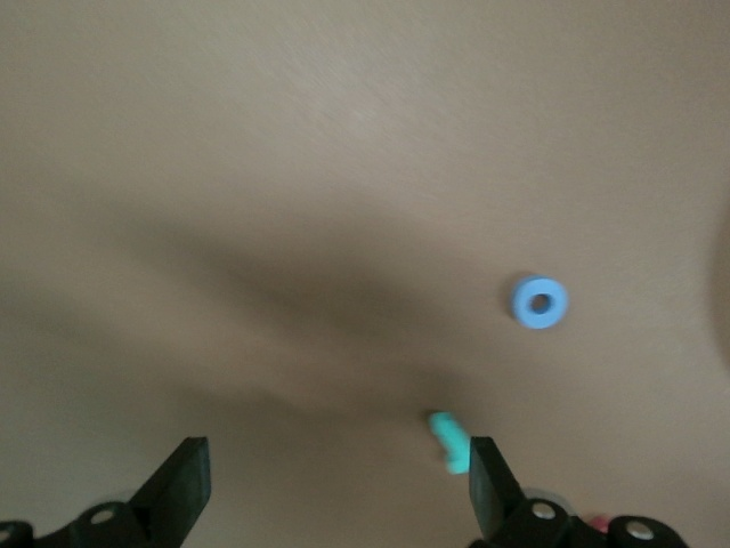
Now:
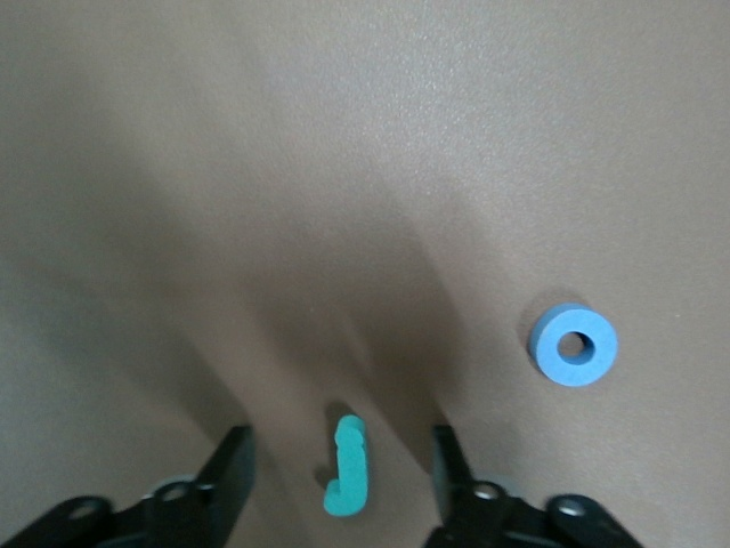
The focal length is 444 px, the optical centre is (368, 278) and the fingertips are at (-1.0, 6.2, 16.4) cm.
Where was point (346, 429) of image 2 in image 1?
[442, 423]
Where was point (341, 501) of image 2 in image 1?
[463, 465]
